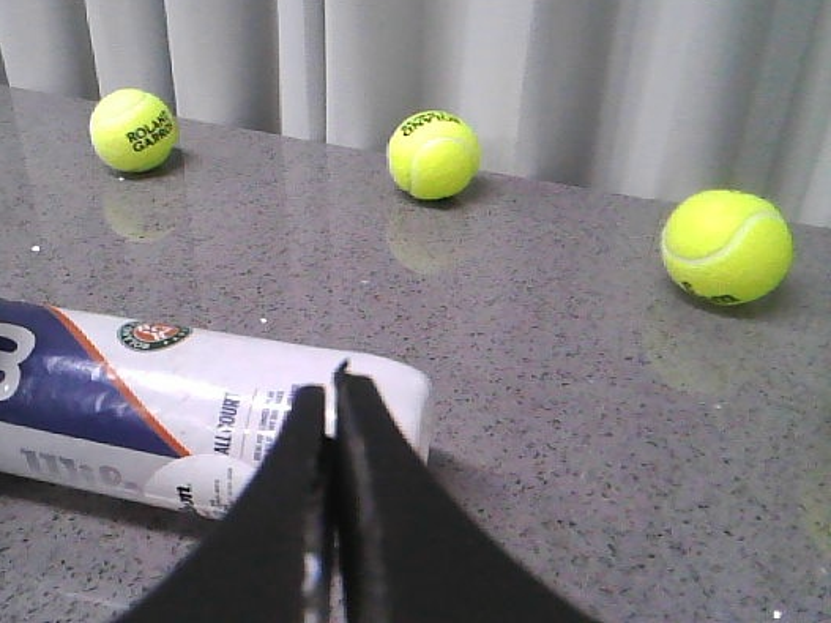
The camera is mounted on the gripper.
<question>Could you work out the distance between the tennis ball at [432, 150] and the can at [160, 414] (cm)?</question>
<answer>Around 32.9 centimeters</answer>
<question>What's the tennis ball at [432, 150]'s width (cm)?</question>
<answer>Around 6.6 centimeters</answer>
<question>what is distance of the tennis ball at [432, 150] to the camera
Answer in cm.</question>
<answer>Around 56.1 centimeters</answer>
